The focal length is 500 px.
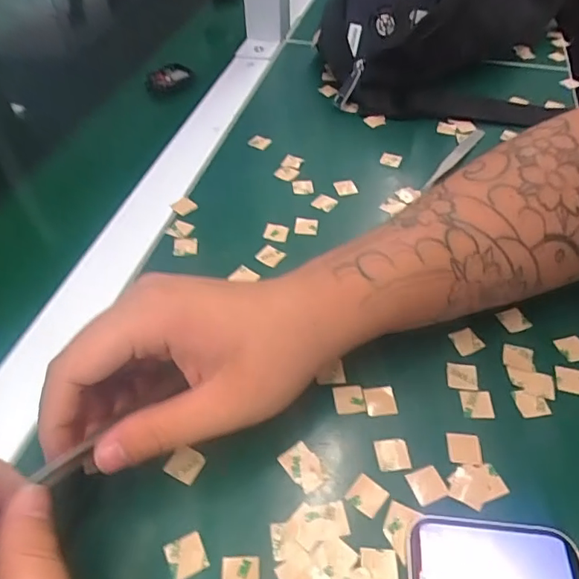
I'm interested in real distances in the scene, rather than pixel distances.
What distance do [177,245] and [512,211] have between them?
21.0 cm

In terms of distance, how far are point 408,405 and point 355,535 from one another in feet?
0.238

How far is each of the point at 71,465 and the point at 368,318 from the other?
5.64 inches

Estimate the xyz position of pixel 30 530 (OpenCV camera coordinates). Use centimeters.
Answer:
(-8.8, 8.2, 17.2)

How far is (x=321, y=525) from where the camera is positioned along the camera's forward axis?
223 millimetres

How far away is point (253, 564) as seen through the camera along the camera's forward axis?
21.3 cm

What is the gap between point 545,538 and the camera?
213 mm

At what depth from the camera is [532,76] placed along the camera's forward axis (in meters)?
0.527

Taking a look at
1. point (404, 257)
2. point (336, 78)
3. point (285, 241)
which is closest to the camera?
point (404, 257)

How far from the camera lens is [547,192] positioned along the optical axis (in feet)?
0.889

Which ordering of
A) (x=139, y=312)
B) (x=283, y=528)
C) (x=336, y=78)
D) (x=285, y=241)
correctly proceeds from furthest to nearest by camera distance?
1. (x=336, y=78)
2. (x=285, y=241)
3. (x=283, y=528)
4. (x=139, y=312)

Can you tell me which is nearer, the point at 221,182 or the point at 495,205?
the point at 495,205

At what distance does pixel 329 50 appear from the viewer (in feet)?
1.624

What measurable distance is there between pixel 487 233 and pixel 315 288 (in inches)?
3.83

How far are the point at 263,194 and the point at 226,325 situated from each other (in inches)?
7.88

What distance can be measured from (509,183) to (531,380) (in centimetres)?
10.8

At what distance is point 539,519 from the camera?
22.6cm

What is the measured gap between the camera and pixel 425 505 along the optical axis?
0.228m

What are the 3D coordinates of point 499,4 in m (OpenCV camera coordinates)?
(0.201, -0.273, 0.483)

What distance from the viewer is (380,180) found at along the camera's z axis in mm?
397

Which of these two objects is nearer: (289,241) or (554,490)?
(554,490)

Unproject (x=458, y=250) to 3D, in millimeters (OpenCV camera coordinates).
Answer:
(87, -20, 259)

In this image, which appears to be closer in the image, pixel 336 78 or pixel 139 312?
pixel 139 312
